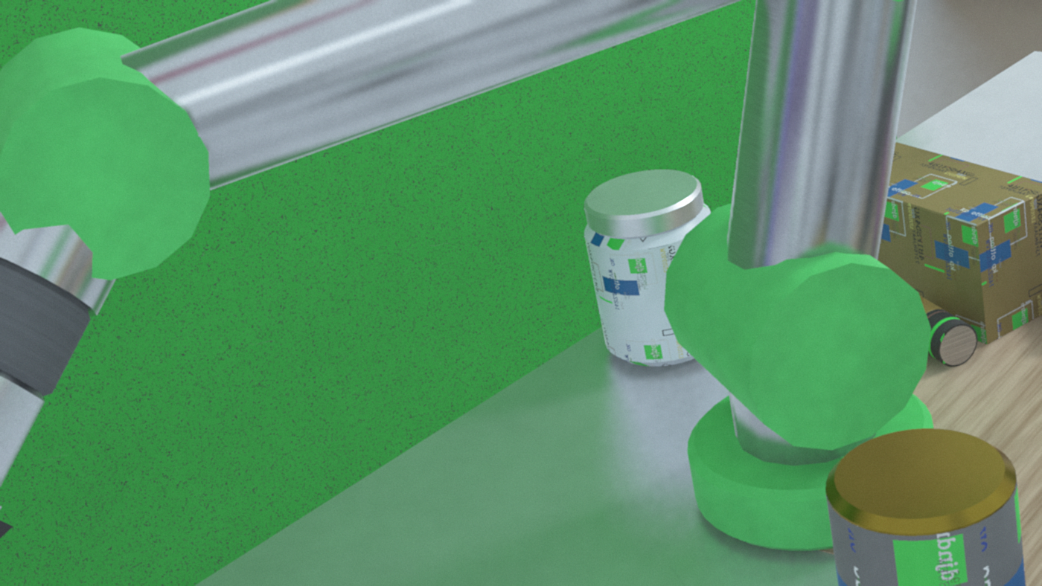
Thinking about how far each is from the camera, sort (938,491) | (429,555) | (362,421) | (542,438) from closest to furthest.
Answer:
1. (938,491)
2. (429,555)
3. (542,438)
4. (362,421)

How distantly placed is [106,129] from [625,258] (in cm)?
34.7

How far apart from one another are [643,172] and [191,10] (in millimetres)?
286

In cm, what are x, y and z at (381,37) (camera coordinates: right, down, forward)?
(-6.1, -11.3, 77.1)

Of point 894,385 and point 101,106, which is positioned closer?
point 101,106

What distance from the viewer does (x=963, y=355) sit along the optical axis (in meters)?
0.975

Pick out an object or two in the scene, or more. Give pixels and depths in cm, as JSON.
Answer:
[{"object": "box", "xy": [965, 239], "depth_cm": 97.2}]

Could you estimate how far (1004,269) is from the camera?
3.221ft

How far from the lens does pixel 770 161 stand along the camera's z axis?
802 millimetres

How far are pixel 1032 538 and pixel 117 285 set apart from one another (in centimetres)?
53.8

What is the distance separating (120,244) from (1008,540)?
0.404 meters

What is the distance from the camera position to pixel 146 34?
3.338 feet

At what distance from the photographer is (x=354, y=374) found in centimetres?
117.4

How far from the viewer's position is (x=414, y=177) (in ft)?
3.865

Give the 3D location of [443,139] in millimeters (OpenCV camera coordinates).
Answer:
(-53, -104, 1189)

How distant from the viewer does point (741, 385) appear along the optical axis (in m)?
0.812

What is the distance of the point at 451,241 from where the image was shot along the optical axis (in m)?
1.212

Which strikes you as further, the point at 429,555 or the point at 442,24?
the point at 429,555
